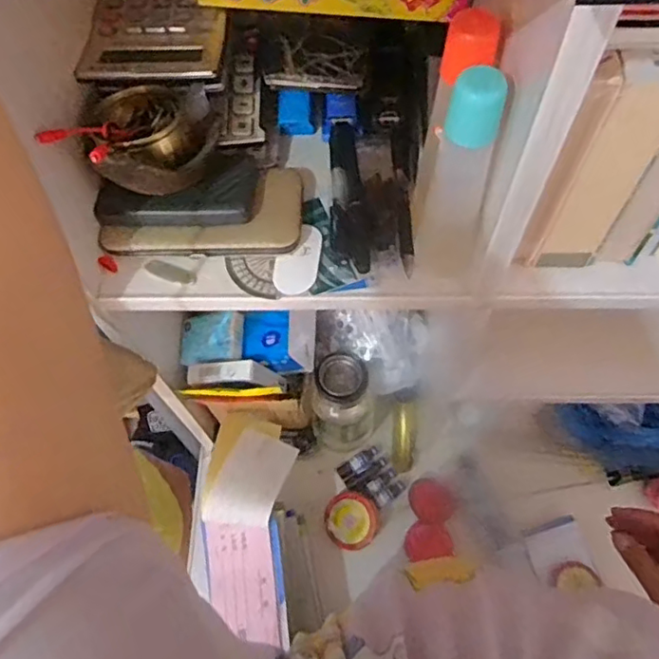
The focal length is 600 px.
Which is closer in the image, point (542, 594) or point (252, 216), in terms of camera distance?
point (542, 594)

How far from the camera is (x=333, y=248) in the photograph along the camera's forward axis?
0.465 metres

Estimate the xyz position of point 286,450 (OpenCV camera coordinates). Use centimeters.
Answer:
(-5.2, 14.5, 71.8)

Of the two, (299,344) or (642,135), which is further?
(299,344)

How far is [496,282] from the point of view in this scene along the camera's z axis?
0.449 metres

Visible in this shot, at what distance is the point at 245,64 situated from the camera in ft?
1.613

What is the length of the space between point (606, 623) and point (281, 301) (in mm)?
290

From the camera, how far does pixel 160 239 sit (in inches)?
18.19

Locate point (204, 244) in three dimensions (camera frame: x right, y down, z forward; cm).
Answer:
(-9.7, -6.6, 46.3)

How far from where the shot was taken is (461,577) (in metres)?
0.313

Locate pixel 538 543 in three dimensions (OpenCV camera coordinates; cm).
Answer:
(27.1, 27.7, 77.4)

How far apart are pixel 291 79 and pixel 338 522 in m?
0.553

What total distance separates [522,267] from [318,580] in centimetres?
52.5

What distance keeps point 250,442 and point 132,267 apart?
0.314 m

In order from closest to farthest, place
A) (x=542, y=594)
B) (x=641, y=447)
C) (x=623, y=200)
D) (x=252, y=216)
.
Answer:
(x=542, y=594)
(x=623, y=200)
(x=252, y=216)
(x=641, y=447)

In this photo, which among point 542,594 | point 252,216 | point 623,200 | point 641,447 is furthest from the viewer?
point 641,447

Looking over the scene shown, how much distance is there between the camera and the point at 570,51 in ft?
0.859

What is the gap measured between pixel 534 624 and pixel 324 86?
39.9cm

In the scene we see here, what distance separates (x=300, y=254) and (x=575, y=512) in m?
0.562

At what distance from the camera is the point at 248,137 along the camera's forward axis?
48.2 centimetres

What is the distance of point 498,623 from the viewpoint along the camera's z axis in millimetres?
273

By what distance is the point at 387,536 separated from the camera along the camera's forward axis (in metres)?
0.784

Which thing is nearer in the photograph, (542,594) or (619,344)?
(542,594)
